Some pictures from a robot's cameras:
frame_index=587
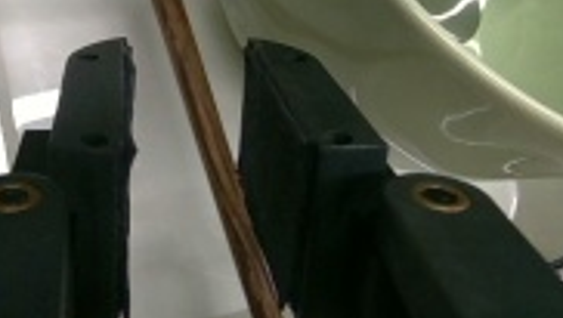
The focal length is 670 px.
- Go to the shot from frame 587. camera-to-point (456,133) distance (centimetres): 12
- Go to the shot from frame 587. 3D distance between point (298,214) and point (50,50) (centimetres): 9
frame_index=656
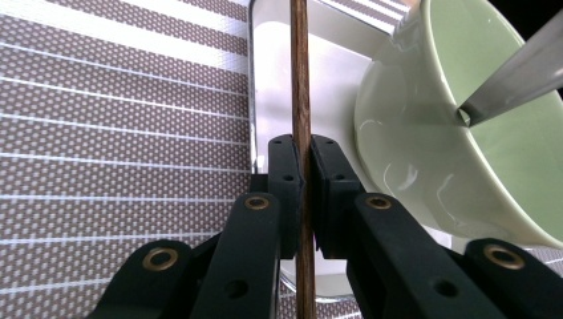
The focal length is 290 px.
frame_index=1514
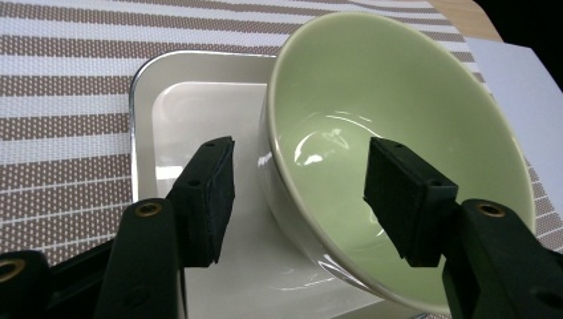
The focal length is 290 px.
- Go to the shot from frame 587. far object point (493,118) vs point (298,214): point (493,118)
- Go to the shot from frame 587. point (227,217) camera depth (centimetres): 12
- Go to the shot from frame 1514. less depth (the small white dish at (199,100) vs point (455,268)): point (455,268)
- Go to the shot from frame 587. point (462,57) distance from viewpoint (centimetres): 10
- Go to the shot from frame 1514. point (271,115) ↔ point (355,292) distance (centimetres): 11
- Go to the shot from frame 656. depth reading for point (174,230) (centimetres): 10
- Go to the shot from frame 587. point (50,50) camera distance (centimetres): 14
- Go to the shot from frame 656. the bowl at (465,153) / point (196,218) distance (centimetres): 9
